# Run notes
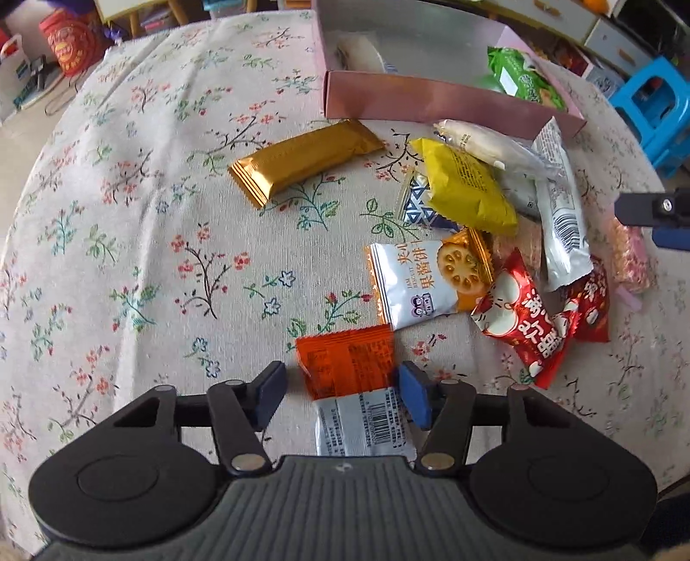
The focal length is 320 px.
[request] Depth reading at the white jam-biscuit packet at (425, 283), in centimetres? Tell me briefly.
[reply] Depth: 15.8 cm.
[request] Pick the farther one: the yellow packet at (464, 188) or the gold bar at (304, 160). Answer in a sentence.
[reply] The gold bar is further.
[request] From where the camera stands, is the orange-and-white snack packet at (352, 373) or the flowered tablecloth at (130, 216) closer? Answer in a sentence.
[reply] The orange-and-white snack packet is in front.
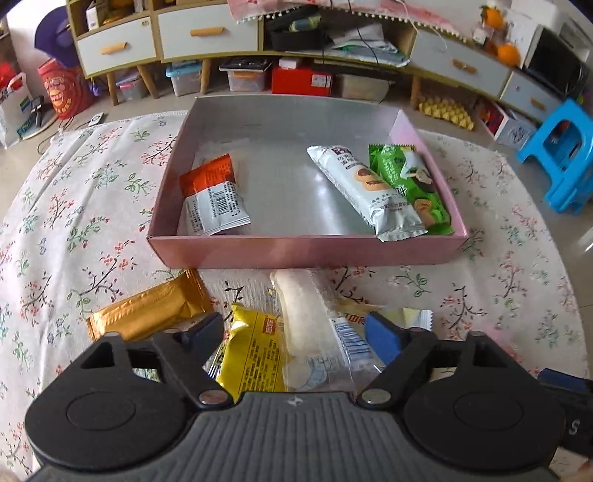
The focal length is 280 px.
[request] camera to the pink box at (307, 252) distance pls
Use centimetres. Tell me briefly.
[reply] Roughly 18.7 cm from the viewpoint.
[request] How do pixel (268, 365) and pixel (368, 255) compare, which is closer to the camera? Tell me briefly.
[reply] Going with pixel (268, 365).
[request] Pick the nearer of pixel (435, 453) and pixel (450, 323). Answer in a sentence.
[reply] Pixel (435, 453) is closest.
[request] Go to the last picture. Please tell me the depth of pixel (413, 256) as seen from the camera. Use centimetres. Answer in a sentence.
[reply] I'd estimate 20.2 cm.
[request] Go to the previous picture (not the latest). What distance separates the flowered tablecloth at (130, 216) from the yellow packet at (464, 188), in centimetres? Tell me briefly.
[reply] Looks like 19.9 cm.
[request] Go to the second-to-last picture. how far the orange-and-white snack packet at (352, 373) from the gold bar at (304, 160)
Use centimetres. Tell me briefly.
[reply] Straight line: 12.4 cm.
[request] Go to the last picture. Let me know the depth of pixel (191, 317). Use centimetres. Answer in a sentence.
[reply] It's 17.4 cm away.
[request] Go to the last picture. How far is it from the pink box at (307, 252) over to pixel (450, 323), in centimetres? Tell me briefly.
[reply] Straight line: 13.0 cm.
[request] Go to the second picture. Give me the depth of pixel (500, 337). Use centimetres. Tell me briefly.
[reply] Depth: 18.4 cm.
